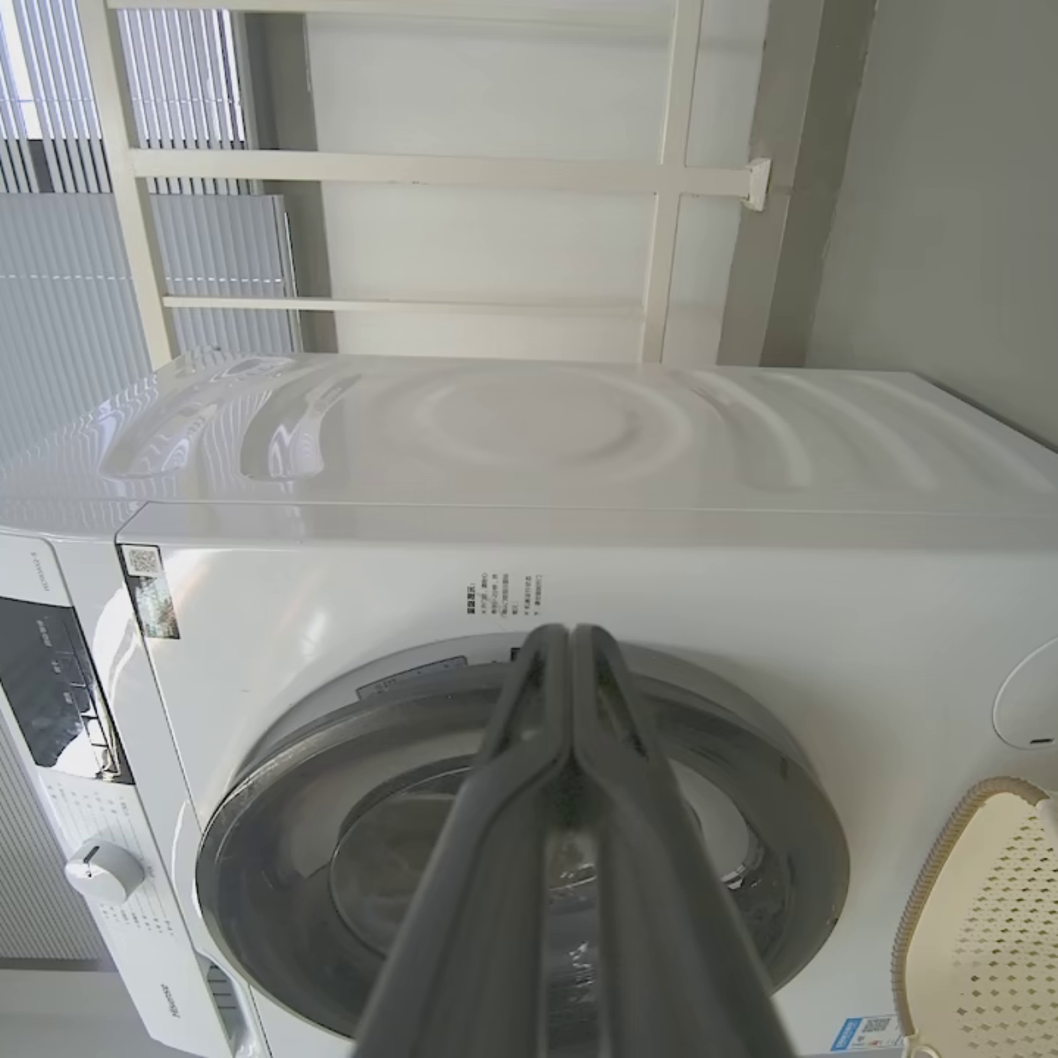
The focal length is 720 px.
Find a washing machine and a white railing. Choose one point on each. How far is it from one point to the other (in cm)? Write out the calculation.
Washing machine: pixel (259, 567), depth ~ 39.9 cm
White railing: pixel (663, 178), depth ~ 101.4 cm
Difference across the image ~ 61.5 cm
Depth difference = 101.4 - 39.9 = 61.5 cm
Distance = sqrt(difference across the image**2 + depth difference**2) = sqrt(61.5**2 + 61.5**2) = 87.0 cm
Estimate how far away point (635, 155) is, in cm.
106.2
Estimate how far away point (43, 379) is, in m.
1.161
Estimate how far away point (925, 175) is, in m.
0.765
